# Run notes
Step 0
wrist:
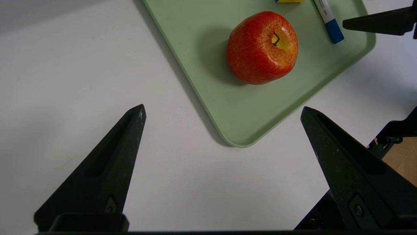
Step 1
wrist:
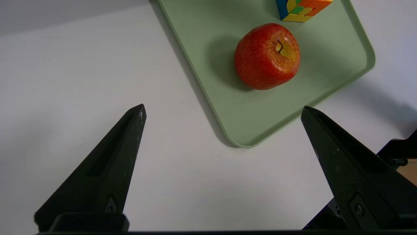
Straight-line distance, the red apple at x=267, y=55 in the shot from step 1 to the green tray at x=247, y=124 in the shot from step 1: 4 in.
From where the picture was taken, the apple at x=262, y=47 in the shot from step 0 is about 8 in away.
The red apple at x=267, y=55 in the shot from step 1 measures 3 in across.
